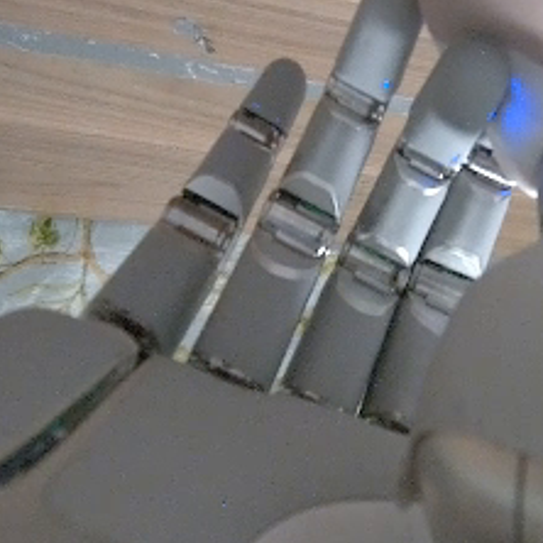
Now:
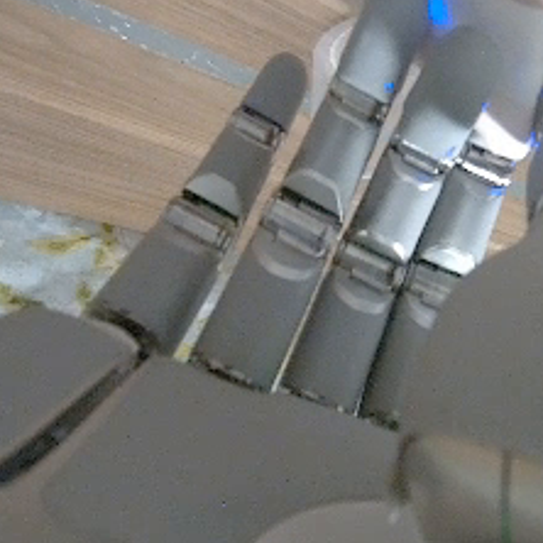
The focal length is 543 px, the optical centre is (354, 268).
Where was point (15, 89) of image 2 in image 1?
hidden
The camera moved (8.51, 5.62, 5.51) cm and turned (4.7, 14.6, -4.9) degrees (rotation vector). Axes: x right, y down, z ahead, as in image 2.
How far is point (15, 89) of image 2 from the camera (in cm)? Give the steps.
In image 1: hidden, so can't triangulate
Estimated depth ≈ 33.8 cm
